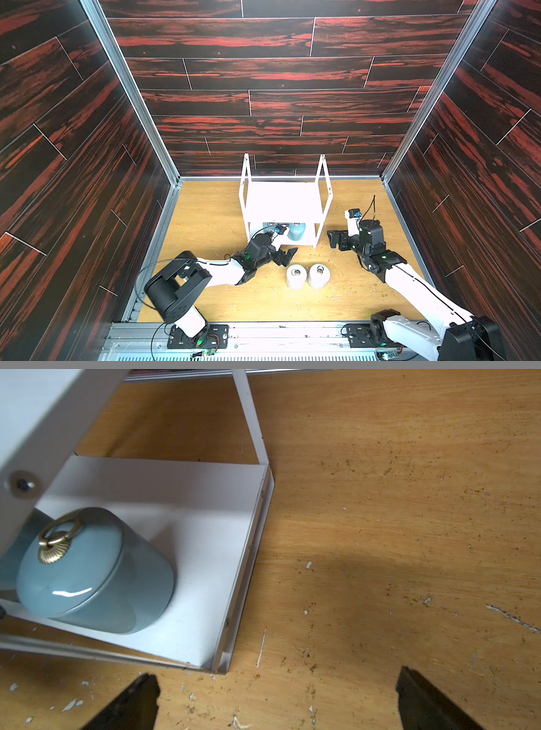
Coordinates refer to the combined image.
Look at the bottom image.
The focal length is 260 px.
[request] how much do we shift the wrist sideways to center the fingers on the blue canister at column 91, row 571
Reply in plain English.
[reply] The left-right offset of the blue canister at column 91, row 571 with respect to the end effector is 11.6 cm to the left.
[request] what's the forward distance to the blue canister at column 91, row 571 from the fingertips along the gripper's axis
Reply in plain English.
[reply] Only counting the approach direction, the blue canister at column 91, row 571 is forward of the fingertip plane by 7.3 cm.
